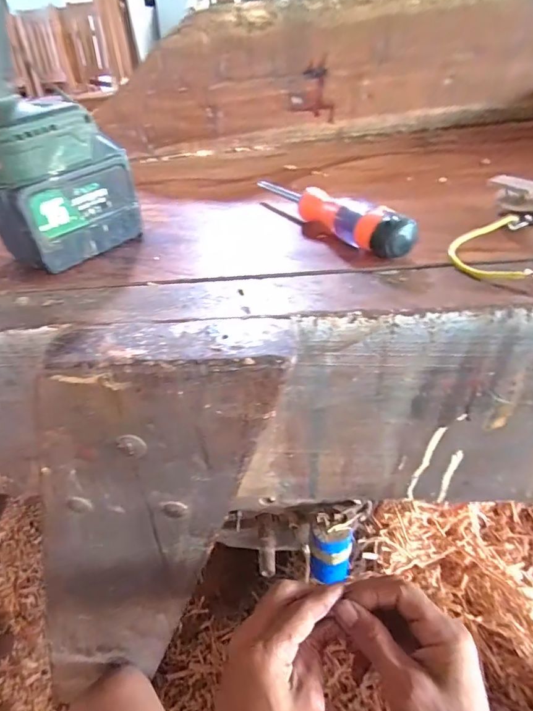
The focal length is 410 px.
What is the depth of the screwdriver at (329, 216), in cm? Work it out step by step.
Edge pixels: (257, 183), (415, 244)
Actual size parallel to the image plane ≈ 13.5 cm
Size in the image = √((415 - 257)² + (244 - 183)²) = 169 px
Distance = focal length × actual size / size in the image = 410 × 13.5 / 169 = 32.8 cm
